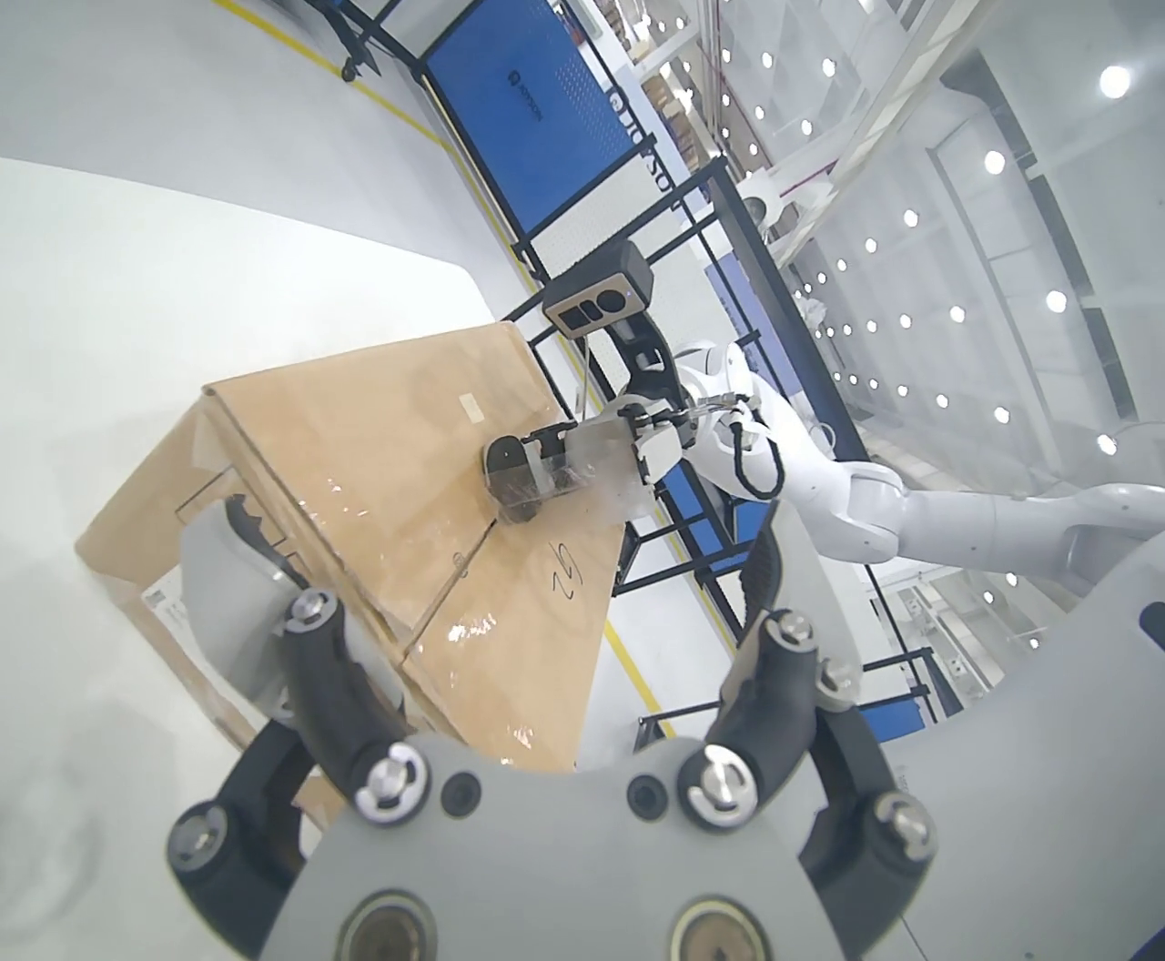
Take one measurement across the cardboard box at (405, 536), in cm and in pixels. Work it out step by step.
Real size ≈ 33.5 cm
Endpoints: (101, 511), (617, 554)
Apparent size = √((617 - 101)² + (554 - 511)²) = 518 px
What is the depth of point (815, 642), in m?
0.079
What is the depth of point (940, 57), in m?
3.638
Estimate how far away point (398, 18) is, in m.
2.420
